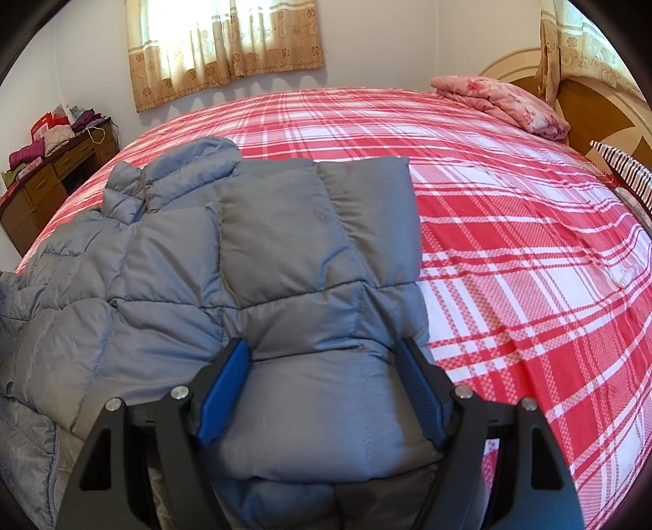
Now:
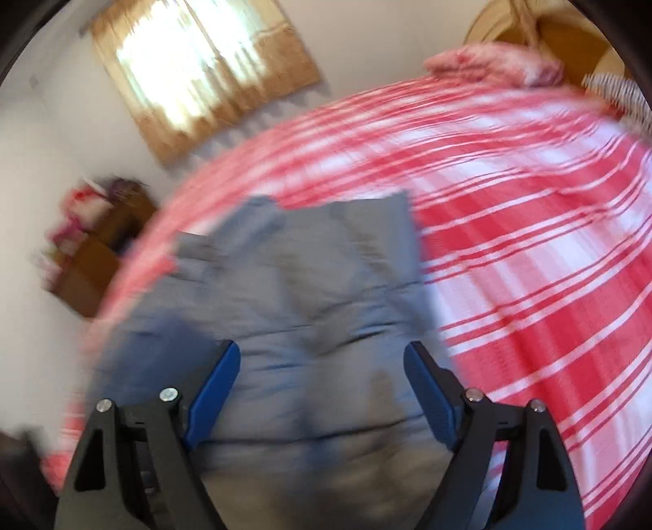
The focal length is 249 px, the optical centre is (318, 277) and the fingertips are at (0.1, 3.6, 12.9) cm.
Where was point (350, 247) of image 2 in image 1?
[326, 207]
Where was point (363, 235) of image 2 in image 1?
[346, 193]
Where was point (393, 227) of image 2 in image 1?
[388, 194]
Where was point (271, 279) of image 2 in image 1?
[204, 230]
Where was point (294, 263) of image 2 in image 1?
[240, 212]
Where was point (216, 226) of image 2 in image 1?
[158, 158]
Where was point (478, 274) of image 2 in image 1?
[477, 284]
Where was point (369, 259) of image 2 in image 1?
[350, 229]
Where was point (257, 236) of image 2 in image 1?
[205, 181]
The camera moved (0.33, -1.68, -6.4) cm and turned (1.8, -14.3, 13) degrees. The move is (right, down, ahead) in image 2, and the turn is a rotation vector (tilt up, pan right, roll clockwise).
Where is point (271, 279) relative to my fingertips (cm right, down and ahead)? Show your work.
In image 1: (204, 230)
Lens distortion: too large to triangulate
Depth by eye ≈ 24.6 cm
Right of the camera = (x − centre x) × depth / focal length = (271 − 318) × 24.6 / 249 = -4.6 cm
Down from the camera = (y − centre y) × depth / focal length = (279 − 277) × 24.6 / 249 = 0.2 cm
From the fingertips = (right, down, depth) − fingertips = (-4.6, 0.2, 24.6) − (0.1, 3.6, 12.9) = (-4.7, -3.4, 11.7) cm
Between the fingers? no
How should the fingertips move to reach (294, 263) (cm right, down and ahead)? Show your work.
In image 1: (240, 212)
Lens distortion: small
With the camera's turn undone = (240, 212) rotated by (-1.8, 14.3, -13) degrees = (293, 235)
Disparity in y = 235 − 263 = -28 px
Pixels from centre = 235 − 277 = -42 px
Depth = (focal length × move down − pixels from centre × move ahead) / disparity = (249 × (-1.68) − (-42) × (-6.4)) / (-28) = (-418.32 − 268.8) / (-28) = -687.12 / (-28) = 24.5 cm
Right of the camera = (x − centre x) × depth / focal length = (294 − 318) × 24.5 / 249 = -2.4 cm
Down from the camera = (y − centre y) × depth / focal length = (263 − 277) × 24.5 / 249 = -1.4 cm
From the fingertips = (right, down, depth) − fingertips = (-2.4, -1.4, 24.5) − (0.1, 3.6, 12.9) = (-2.5, -5.0, 11.6) cm
Between the fingers? no
